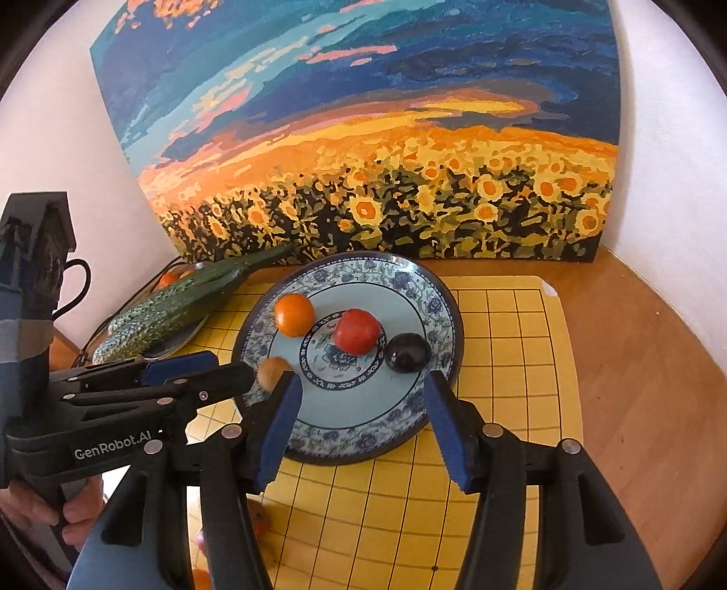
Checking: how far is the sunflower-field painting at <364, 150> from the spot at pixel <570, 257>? 20.6 cm
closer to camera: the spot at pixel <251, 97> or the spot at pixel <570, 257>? The spot at pixel <251, 97>
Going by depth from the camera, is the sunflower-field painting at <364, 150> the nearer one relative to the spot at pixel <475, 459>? No
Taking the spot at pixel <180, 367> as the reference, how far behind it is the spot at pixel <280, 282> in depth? 9.7 cm
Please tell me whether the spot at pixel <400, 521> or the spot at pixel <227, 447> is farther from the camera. The spot at pixel <400, 521>
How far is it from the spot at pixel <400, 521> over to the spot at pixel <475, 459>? 10.3 cm
